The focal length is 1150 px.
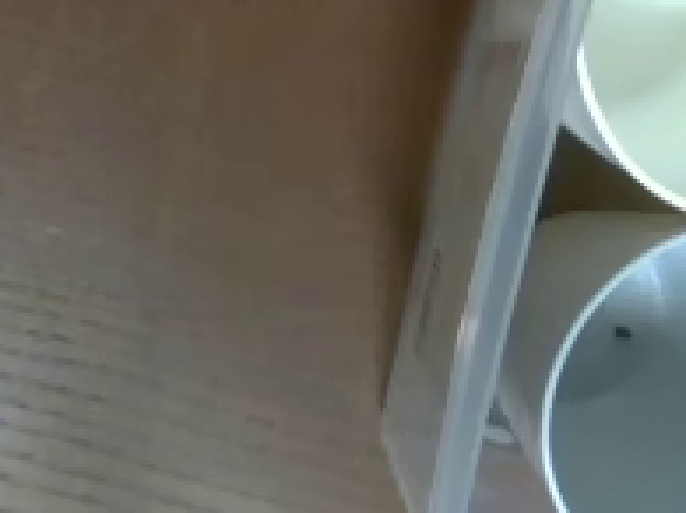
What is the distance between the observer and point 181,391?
0.31 metres

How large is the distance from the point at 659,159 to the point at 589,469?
79mm

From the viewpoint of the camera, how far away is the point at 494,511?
28.4cm

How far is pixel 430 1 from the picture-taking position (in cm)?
29.7

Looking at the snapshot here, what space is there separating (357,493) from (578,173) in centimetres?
10.6

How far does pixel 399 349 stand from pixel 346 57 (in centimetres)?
7.8

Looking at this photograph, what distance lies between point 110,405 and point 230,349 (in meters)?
0.04

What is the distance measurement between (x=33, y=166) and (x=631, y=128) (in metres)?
0.15

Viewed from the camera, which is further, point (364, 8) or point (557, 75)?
point (364, 8)

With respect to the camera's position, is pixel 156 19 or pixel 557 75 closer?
pixel 557 75

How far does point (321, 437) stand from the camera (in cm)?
31.6

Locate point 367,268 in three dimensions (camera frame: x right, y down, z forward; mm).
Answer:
(6, 3, 309)

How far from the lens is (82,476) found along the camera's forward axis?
0.31 meters

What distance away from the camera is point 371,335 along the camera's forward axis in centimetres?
31.2

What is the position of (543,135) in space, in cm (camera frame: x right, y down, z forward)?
(3.5, -2.2, 21.0)

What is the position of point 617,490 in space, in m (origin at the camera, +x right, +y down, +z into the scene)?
(0.061, 0.053, 0.267)

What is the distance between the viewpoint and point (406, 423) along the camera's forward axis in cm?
29.1

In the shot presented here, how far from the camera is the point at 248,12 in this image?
0.29 m

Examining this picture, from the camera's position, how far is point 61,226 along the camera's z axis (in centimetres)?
29.2
